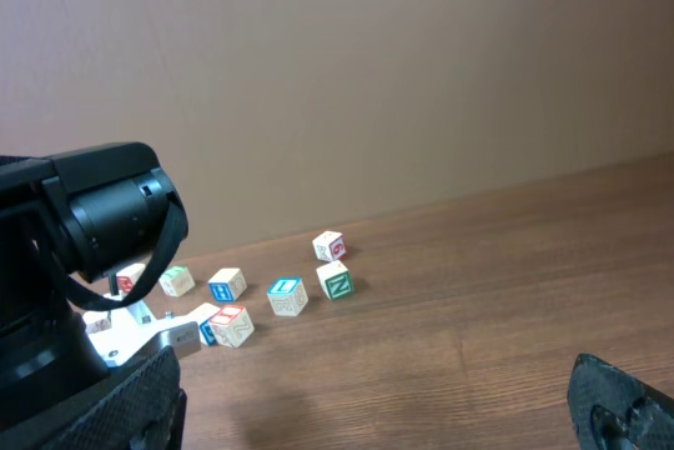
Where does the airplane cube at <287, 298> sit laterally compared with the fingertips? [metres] 0.095 m left
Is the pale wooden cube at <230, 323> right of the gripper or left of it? left
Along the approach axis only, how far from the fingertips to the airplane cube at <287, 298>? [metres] 0.291 m
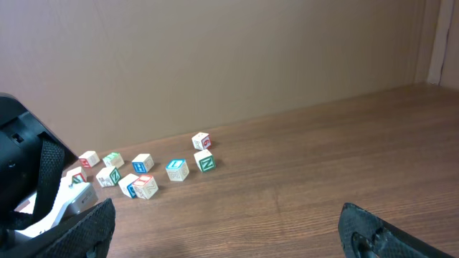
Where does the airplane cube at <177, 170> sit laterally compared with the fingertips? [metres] 0.095 m left
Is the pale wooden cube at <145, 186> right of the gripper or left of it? left
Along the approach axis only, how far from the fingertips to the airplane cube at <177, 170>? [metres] 0.291 m
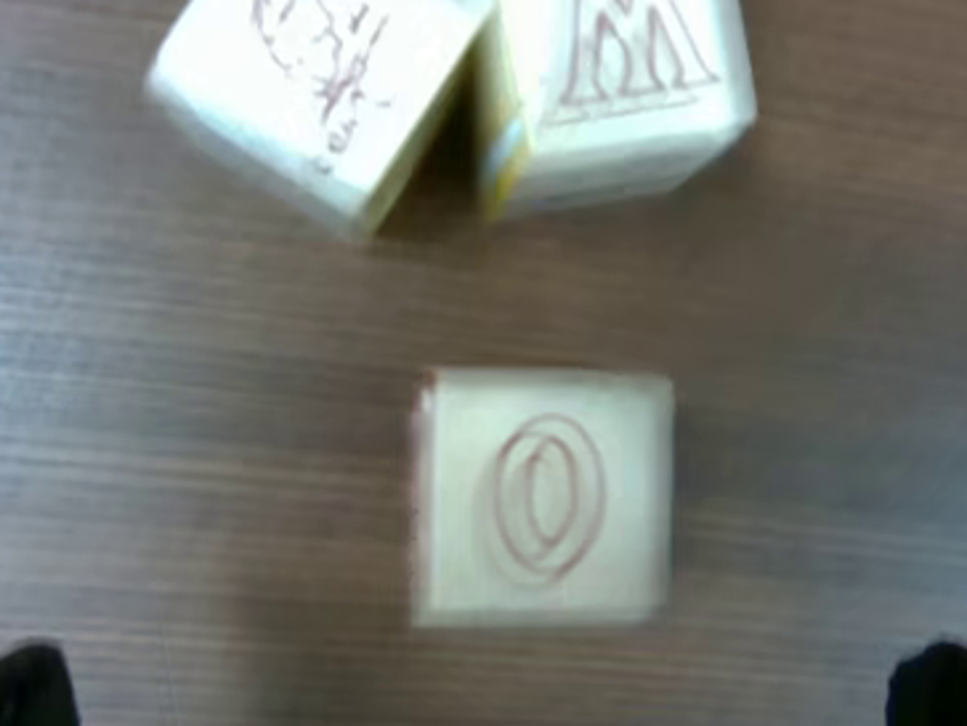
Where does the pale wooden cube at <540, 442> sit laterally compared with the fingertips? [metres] 0.006 m right
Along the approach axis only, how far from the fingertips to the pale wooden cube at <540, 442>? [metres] 0.025 m
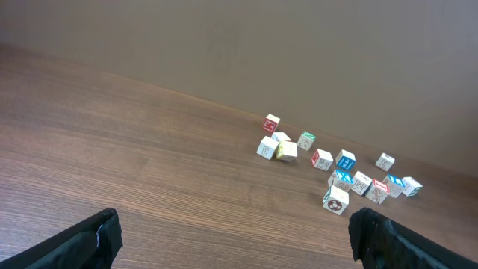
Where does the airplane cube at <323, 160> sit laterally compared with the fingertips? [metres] 0.169 m right
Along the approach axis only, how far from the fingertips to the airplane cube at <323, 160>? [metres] 0.348 m
